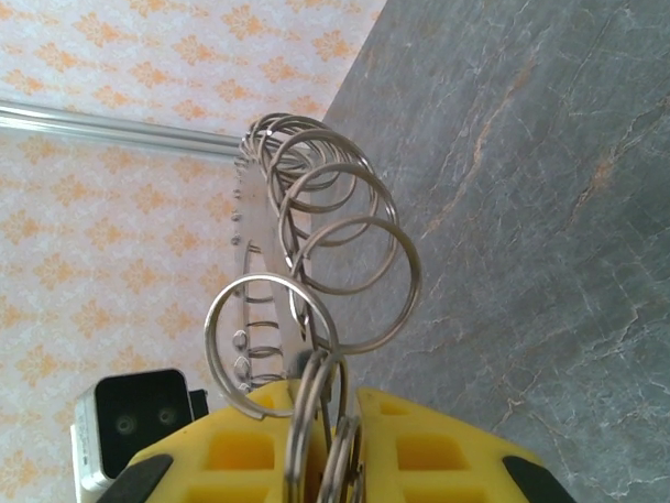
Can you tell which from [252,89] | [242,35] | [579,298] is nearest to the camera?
[579,298]

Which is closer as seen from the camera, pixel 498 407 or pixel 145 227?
pixel 498 407

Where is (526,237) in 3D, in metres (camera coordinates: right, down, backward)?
(0.123, -0.009, -0.276)

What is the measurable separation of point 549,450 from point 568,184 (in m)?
0.154

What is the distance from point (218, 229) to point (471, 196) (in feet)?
1.816

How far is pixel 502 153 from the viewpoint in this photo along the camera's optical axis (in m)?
0.303

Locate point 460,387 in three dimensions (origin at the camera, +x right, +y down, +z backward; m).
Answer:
(0.096, 0.105, -0.330)

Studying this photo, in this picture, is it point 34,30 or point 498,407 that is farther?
point 34,30

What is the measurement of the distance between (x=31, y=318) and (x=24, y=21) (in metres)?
0.415

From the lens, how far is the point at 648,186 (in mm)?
203

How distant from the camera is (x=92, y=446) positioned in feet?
0.579

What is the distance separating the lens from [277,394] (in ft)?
0.281

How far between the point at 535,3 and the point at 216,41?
45.4 centimetres

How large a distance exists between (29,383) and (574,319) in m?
0.706

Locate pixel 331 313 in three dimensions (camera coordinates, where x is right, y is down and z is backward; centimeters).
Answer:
(-0.5, 8.9, -62.5)

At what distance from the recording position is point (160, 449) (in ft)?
0.217

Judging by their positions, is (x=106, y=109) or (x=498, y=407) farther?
(x=106, y=109)

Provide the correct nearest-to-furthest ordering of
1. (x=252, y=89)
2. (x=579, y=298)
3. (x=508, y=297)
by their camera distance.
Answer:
(x=579, y=298)
(x=508, y=297)
(x=252, y=89)

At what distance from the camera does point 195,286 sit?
740 mm

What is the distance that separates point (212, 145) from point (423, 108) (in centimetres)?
50.7

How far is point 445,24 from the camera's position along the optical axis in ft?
1.275

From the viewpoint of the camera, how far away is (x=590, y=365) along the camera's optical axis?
226 mm

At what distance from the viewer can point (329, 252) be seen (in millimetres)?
659
